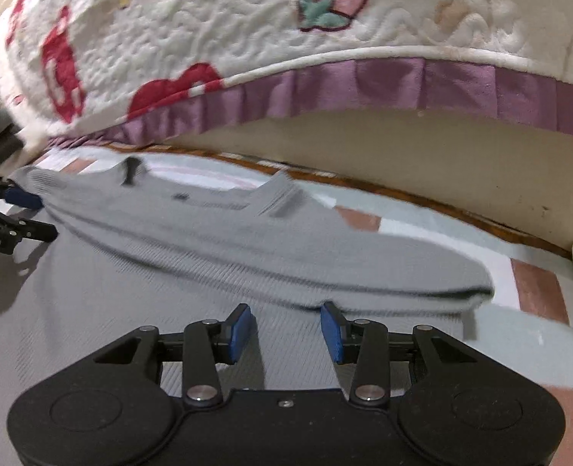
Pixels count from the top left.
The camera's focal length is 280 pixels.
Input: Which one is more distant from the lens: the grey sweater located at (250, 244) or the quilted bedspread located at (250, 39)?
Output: Seen from the camera, of the grey sweater located at (250, 244) and the quilted bedspread located at (250, 39) the further one is the quilted bedspread.
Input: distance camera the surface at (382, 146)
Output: The distance from the camera to the surface at (382, 146) comes out to 24.7 centimeters.
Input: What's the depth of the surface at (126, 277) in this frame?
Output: The camera depth at the surface at (126, 277) is 16.7 centimeters.
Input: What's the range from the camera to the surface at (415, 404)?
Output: In this image, the depth of the surface at (415, 404) is roughly 4.8 centimeters.
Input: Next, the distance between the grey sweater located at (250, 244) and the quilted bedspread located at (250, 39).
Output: Between the grey sweater located at (250, 244) and the quilted bedspread located at (250, 39), the distance is 20.0 centimeters.
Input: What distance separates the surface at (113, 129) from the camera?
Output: The estimated depth of the surface at (113, 129) from the camera is 36.1 centimeters.
